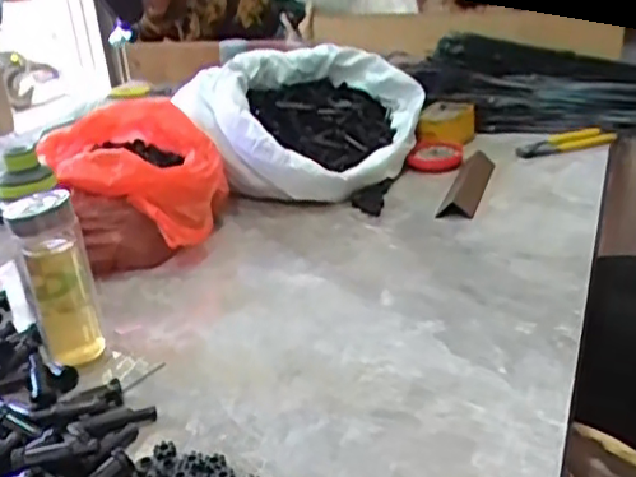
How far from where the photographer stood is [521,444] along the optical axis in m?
0.602

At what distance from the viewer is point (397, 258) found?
92.0cm

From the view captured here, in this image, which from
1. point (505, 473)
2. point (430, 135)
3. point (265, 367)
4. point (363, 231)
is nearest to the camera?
point (505, 473)

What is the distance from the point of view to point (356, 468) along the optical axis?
1.951 feet

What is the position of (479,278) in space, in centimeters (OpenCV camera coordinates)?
(17.8, 4.4, 84.1)

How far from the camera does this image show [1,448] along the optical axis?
23.30 inches

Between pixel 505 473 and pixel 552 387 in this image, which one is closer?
pixel 505 473

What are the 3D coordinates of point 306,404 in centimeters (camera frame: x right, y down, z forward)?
(-1.0, 14.8, 67.2)

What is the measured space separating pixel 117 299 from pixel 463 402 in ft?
1.373

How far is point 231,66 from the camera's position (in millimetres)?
1160

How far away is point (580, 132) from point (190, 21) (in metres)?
1.433

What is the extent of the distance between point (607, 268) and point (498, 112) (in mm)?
311

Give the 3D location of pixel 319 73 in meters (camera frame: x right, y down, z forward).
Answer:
(0.002, -0.274, 1.250)

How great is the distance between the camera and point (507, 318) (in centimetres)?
77.1

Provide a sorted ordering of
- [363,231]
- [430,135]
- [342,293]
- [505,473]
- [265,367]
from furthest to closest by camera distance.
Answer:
[430,135], [363,231], [342,293], [265,367], [505,473]

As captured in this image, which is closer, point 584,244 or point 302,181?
point 584,244

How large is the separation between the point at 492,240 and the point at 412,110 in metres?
0.339

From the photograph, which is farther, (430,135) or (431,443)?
(430,135)

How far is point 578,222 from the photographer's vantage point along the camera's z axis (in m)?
0.946

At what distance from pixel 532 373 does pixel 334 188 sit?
45.6 cm

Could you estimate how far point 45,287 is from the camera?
72.8 cm

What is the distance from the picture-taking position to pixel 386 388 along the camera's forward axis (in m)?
0.678

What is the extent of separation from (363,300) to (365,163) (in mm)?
310
